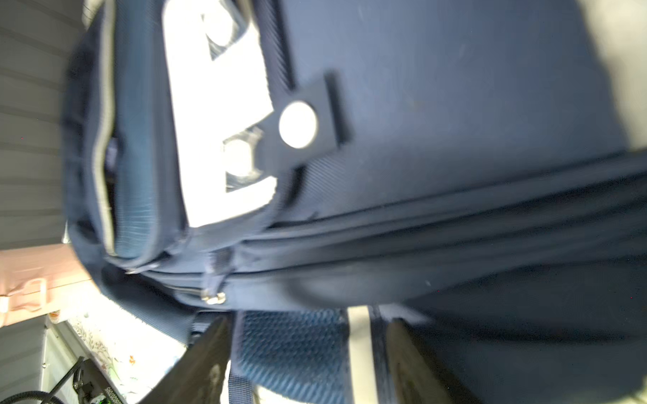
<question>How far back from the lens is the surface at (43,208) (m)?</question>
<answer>0.428</answer>
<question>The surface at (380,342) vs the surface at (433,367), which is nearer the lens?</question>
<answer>surface at (433,367)</answer>
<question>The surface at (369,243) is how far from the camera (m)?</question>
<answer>0.088</answer>
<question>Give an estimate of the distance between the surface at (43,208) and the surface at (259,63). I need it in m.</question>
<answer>0.613</answer>
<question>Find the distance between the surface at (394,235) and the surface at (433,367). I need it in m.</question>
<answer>0.036</answer>
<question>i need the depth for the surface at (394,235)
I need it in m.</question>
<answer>0.084</answer>
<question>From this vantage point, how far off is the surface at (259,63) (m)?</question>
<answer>0.094</answer>
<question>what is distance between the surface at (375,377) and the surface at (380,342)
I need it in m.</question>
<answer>0.013</answer>
